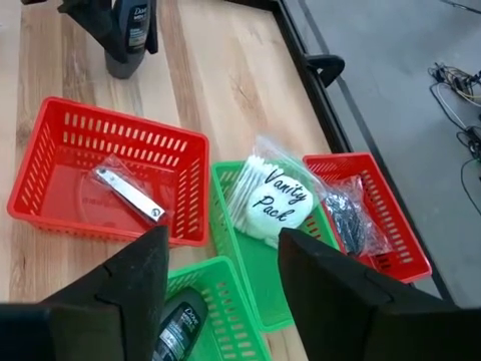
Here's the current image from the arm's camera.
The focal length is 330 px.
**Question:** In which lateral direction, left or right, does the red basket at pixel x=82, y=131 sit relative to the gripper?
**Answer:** left

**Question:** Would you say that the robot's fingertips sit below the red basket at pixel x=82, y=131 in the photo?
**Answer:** yes

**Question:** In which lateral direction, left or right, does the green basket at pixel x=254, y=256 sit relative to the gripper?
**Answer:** right

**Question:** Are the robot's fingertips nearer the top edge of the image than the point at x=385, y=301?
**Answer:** yes

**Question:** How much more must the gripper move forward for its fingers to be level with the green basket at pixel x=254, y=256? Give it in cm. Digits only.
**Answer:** 19.9

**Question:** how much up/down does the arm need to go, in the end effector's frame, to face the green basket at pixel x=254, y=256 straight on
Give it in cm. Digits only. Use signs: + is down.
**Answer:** 13.8

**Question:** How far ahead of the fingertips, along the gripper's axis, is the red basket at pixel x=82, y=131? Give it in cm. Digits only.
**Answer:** 20.8

